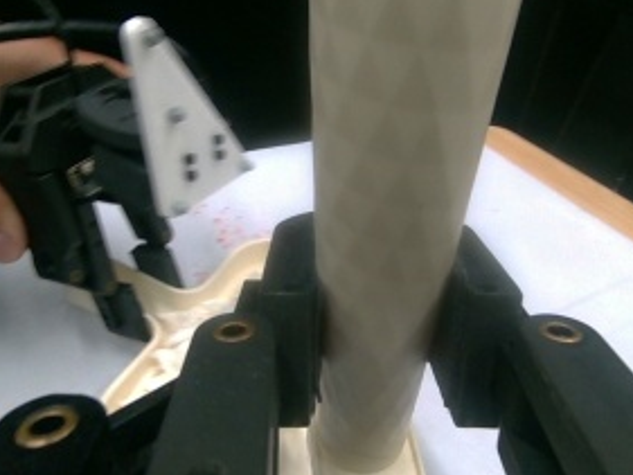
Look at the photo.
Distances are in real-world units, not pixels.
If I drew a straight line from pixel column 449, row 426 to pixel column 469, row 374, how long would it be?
approximately 192 mm

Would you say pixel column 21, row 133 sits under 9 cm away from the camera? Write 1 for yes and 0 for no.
0

